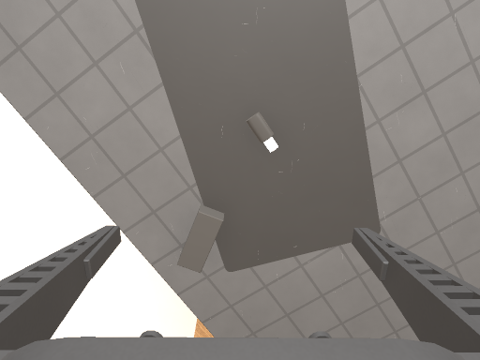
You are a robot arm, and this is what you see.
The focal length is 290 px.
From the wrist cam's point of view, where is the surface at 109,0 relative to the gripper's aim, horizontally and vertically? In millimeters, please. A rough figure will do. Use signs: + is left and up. (133, 156)
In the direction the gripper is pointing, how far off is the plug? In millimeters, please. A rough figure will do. 202
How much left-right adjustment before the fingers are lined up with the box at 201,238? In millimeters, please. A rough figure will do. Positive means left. 45
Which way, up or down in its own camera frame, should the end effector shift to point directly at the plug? up
